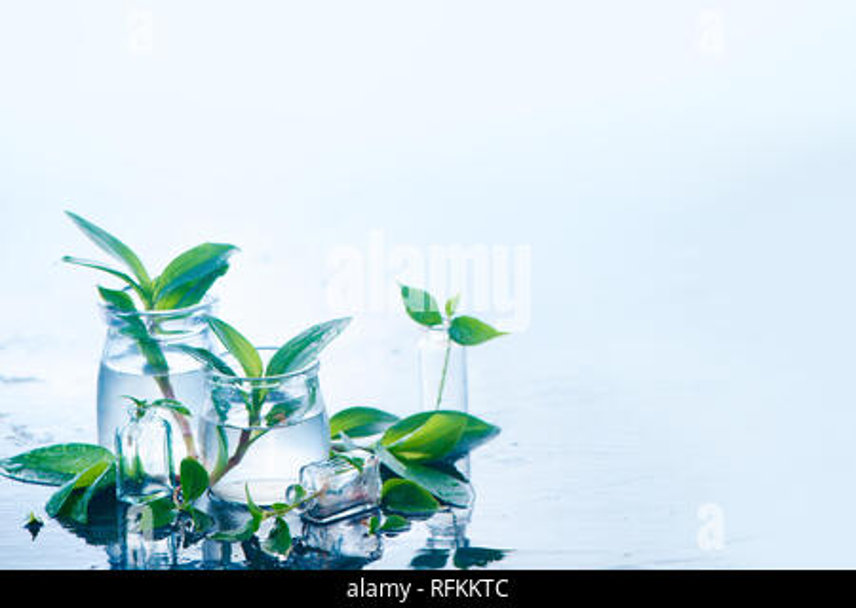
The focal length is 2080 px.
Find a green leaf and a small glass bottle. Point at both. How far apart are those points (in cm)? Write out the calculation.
Green leaf: at (466, 436), depth ≈ 132.7 cm
Small glass bottle: at (143, 456), depth ≈ 121.5 cm
Offset across the image ≈ 19.1 cm
Depth offset = 132.7 − 121.5 = 11.2 cm
Distance = √(offset across the image² + depth offset²) = √(19.1² + 11.2²) = 22.1 cm
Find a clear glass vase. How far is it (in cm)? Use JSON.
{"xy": [153, 367], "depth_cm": 124.8}
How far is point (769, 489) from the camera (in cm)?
129.6
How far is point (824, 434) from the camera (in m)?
1.400
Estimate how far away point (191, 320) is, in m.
1.262
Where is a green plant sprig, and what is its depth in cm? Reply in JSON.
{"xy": [155, 295], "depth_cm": 125.9}
